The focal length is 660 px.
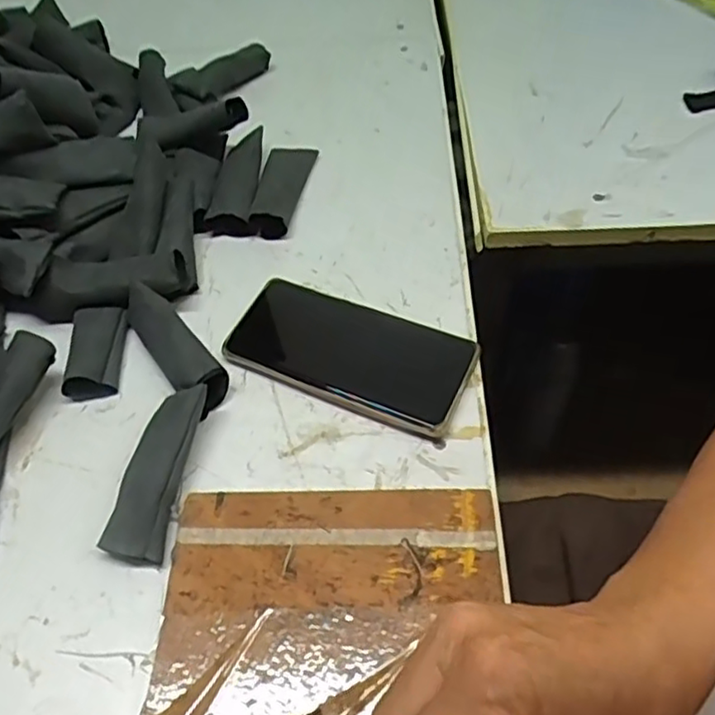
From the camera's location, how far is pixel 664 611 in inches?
8.83

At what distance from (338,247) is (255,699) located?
316 millimetres

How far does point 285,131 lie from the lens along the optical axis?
611mm

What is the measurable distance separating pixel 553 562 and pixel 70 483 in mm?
297

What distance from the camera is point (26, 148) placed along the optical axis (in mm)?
475

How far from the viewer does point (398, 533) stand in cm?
36.1

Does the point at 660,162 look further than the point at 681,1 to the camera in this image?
No

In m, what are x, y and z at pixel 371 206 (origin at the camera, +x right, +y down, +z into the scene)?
(0.011, -0.121, 0.525)

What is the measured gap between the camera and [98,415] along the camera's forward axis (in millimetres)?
432

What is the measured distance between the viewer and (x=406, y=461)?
40.1 centimetres

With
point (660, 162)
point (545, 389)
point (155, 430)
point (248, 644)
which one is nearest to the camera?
point (248, 644)

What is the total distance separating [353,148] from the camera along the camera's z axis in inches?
22.64

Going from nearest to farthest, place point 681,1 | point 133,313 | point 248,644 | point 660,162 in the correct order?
point 248,644
point 133,313
point 660,162
point 681,1

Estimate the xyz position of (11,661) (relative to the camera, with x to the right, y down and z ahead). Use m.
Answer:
(-0.181, 0.159, 0.345)

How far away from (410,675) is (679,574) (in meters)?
0.104

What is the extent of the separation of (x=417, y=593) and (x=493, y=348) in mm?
546

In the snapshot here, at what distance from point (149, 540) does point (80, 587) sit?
4.8 centimetres

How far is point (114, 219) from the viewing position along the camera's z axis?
49.4cm

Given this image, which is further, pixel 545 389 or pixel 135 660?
pixel 545 389

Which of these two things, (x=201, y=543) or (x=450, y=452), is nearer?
(x=201, y=543)

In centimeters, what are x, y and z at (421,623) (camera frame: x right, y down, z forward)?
(3.2, 13.4, 33.2)

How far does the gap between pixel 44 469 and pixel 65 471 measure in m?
0.014

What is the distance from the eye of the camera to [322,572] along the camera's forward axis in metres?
0.351
